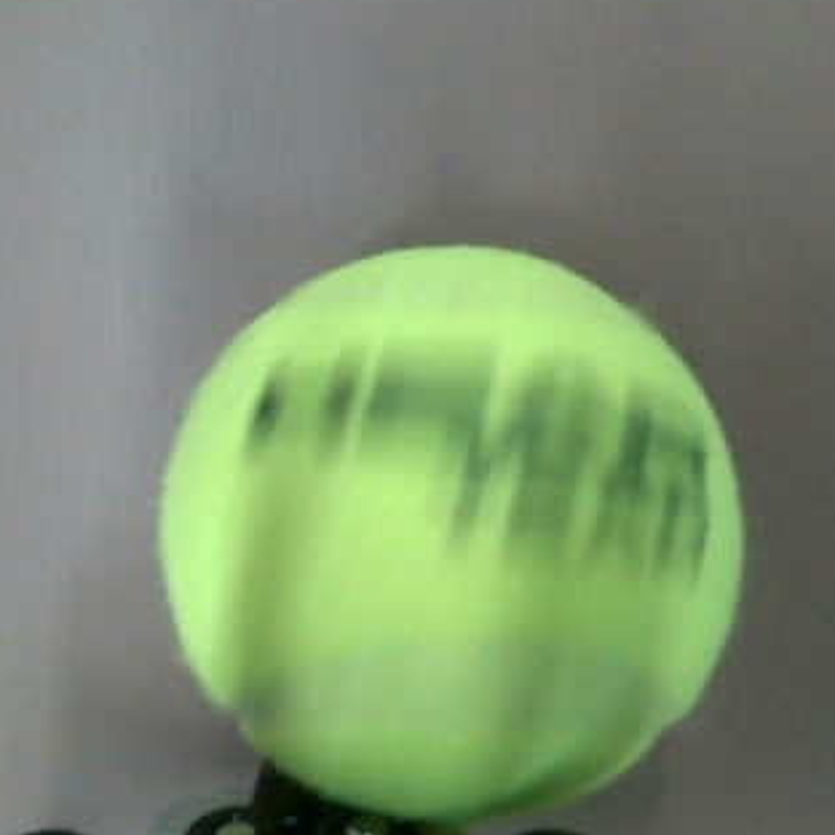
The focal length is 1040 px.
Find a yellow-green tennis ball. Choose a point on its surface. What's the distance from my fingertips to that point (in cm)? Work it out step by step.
Where the fingertips would meet: pixel (325, 749), depth ≈ 16.4 cm
Yellow-green tennis ball: pixel (450, 499), depth ≈ 11.3 cm
Forward = object depth − fingertip depth = 11.3 − 16.4 = -5.1 cm
Right of the fingertips ≈ 1.7 cm
Down from the fingertips ≈ -4.7 cm
Distance = √(forward² + right² + down²) = √((-5.1)² + 1.7² + (-4.7)²) = 7.1 cm
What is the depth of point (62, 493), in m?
0.151
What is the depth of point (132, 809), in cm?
15.4
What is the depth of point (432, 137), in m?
0.145
